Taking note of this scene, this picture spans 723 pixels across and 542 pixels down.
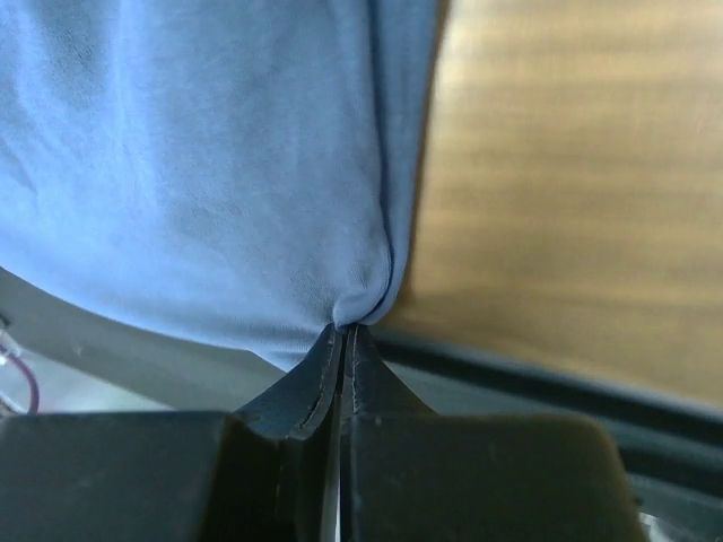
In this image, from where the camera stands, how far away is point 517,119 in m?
0.08

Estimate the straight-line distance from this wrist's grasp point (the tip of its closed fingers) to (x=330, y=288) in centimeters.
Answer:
2.3

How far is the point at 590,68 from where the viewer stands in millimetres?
73

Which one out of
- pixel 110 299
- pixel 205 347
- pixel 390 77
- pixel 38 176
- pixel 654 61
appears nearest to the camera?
pixel 654 61

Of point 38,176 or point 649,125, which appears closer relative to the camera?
point 649,125

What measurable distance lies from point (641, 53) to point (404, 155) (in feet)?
0.16

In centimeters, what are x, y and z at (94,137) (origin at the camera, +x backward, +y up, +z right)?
(-14.0, 4.4, -8.6)

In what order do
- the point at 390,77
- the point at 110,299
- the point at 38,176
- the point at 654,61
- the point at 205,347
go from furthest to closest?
the point at 205,347, the point at 110,299, the point at 38,176, the point at 390,77, the point at 654,61

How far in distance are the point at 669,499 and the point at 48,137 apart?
0.812ft

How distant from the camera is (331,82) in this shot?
0.321 ft

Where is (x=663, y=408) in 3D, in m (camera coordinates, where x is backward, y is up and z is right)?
(-0.120, -0.036, 0.082)

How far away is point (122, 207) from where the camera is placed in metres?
0.15

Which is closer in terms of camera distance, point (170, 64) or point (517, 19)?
point (517, 19)

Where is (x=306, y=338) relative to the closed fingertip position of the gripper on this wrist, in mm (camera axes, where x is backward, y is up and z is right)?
(-2, -2, -14)

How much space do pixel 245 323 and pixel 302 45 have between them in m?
0.10

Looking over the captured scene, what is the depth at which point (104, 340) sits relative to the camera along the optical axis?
25.4 centimetres

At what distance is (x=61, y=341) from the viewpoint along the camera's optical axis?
0.28 meters

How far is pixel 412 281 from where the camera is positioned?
0.13 metres

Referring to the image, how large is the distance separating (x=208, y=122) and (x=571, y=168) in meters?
0.09

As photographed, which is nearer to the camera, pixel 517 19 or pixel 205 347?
pixel 517 19

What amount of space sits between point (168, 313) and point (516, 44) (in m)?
0.15

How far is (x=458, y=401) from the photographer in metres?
0.15

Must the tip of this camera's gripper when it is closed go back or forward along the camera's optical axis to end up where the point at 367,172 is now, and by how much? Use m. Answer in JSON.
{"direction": "back", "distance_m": 0.042}

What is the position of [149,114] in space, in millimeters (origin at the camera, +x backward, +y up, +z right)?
(-121, 44, -59)

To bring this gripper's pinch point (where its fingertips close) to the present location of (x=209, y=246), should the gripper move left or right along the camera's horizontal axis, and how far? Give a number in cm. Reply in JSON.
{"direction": "left", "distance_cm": 4.4}

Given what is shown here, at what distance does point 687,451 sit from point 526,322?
0.07 metres

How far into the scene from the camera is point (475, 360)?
140 mm
